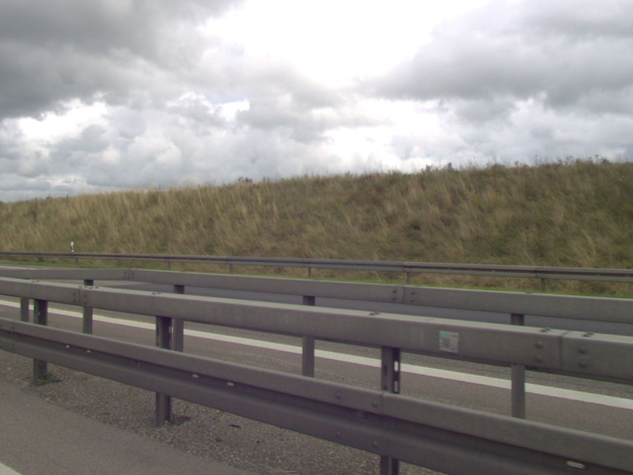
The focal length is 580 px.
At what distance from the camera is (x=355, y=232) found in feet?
101

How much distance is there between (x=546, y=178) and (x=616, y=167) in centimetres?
299

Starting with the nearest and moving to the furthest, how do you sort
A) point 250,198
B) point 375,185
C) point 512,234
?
1. point 512,234
2. point 375,185
3. point 250,198

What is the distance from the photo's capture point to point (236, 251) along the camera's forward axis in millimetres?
33732

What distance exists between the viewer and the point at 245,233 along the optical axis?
3533 cm

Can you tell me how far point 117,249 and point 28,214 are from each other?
885 inches

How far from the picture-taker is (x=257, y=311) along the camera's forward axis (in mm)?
11757

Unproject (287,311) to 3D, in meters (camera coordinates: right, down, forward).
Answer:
(-0.60, 1.44, 11.53)

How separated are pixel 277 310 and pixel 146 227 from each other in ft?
107

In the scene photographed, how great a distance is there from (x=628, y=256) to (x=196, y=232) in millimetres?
23692

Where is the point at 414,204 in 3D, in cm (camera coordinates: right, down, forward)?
(516, -173, 3130)

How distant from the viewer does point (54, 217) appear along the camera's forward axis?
53.3 meters

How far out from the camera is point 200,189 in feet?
150

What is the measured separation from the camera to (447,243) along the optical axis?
2737 centimetres

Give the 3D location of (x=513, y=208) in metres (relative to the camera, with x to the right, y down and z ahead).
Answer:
(9.27, -1.35, 28.00)

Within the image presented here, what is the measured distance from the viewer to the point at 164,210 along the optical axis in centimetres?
4406

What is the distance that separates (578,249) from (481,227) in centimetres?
451

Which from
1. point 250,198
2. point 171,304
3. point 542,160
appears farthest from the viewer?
point 250,198

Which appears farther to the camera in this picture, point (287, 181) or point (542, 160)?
point (287, 181)

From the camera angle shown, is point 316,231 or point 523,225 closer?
point 523,225

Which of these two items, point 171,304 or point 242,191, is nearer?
point 171,304

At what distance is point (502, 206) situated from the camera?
28.4 m

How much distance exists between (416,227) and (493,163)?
6337 millimetres
